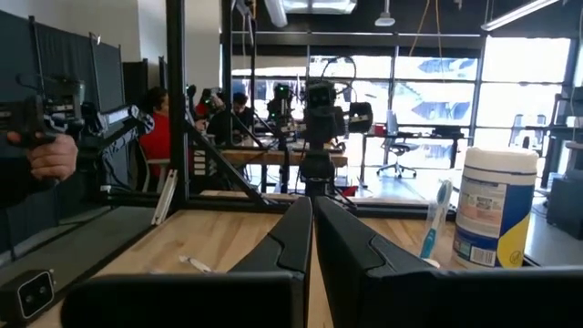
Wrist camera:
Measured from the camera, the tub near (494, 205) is 0.483 metres away.
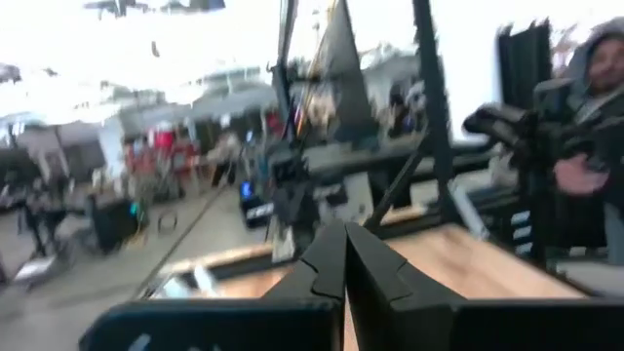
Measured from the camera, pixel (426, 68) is 0.703 metres away.
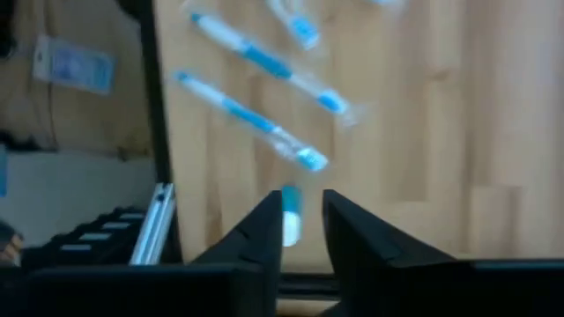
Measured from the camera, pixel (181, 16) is 0.293 metres away.
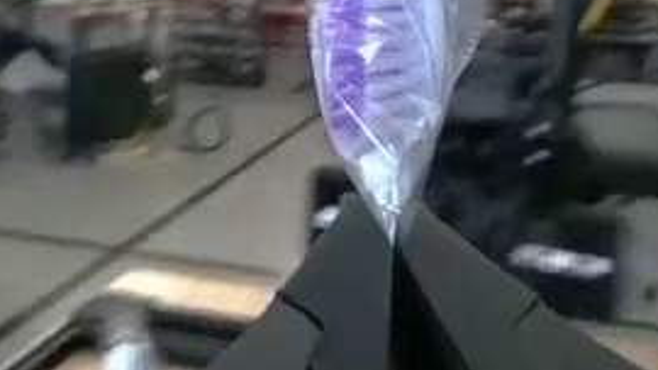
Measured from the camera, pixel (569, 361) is 0.066 metres away.
